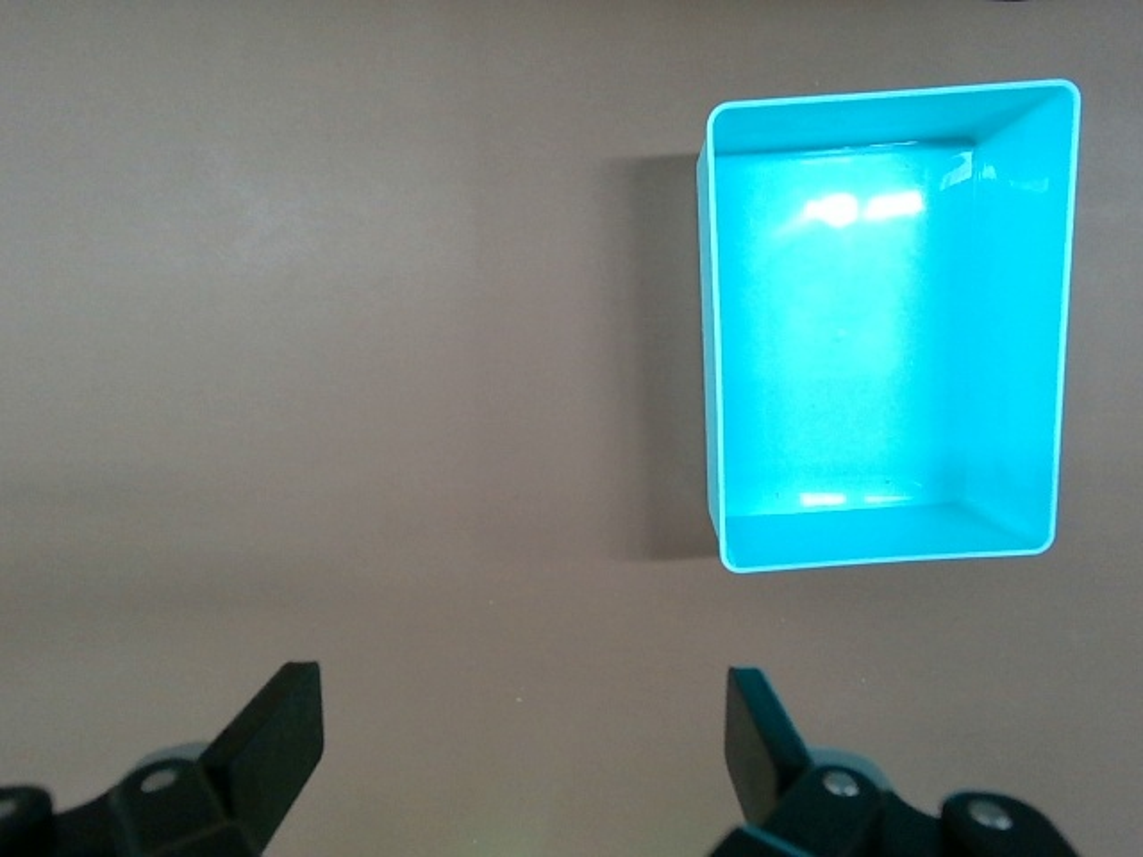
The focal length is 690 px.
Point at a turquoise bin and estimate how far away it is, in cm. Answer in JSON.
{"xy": [1058, 322], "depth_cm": 47.8}
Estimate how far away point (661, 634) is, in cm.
61.9
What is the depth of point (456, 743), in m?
0.64
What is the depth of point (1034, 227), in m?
0.49
